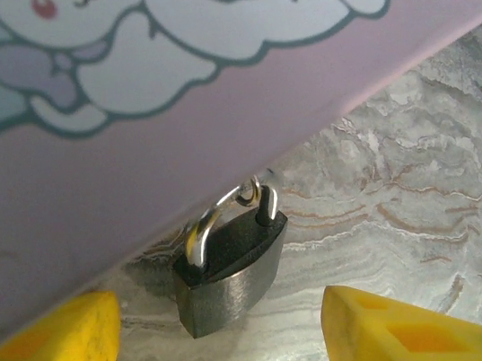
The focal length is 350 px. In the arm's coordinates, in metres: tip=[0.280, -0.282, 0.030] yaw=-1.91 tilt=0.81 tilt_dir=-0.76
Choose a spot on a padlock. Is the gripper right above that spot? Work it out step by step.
Padlock: pixel (230, 264)
Going straight down, the gripper lands at: (217, 307)
Error right in the image ≈ 0.000 m
Error up in the image ≈ 0.010 m
Image right, in the arm's axes = (cos(yaw), sin(yaw)) = (cos(-1.91), sin(-1.91)) = (-0.333, -0.943)
Image up, in the arm's axes = (-sin(yaw), cos(yaw)) = (0.943, -0.333)
Move = error right × image right + error up × image up = 0.000 × (-0.333, -0.943) + 0.010 × (0.943, -0.333) = (0.009, -0.003) m
New position = tip + move = (0.280, -0.282) + (0.009, -0.003) = (0.289, -0.285) m
Length of the move = √(0.009² + (-0.003)²) = 0.009 m
Lined up (within 0.02 m)? 0.009 < 0.02, so yes
